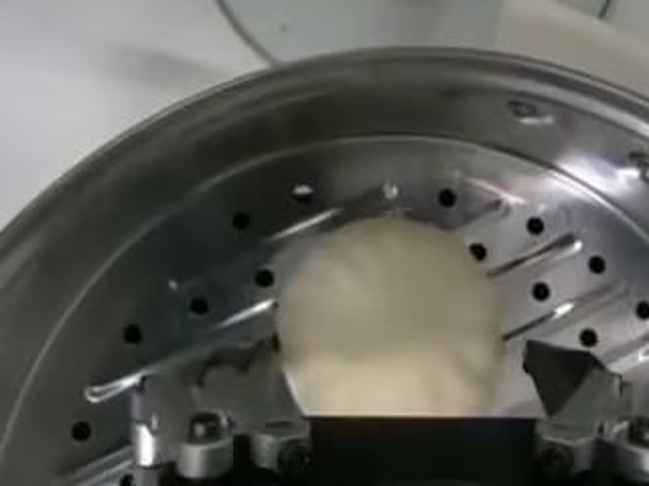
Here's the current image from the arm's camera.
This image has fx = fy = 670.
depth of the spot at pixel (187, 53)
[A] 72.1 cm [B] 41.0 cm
B
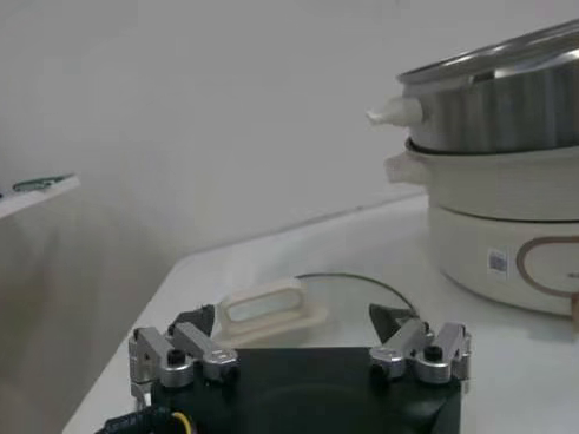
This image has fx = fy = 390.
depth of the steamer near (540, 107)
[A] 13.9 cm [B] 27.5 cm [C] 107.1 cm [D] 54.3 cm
B
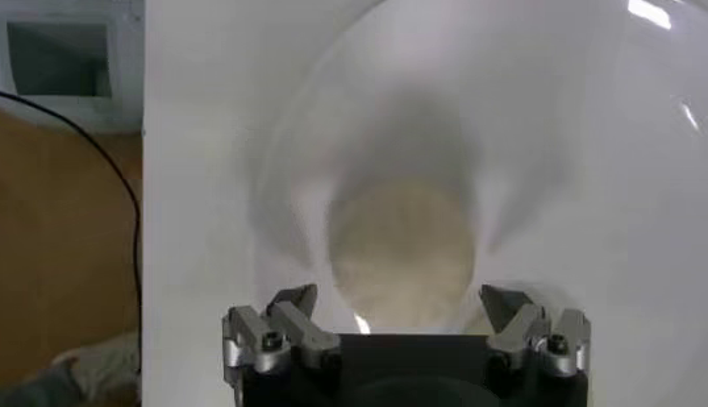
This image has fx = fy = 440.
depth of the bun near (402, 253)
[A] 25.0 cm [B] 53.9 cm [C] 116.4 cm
A
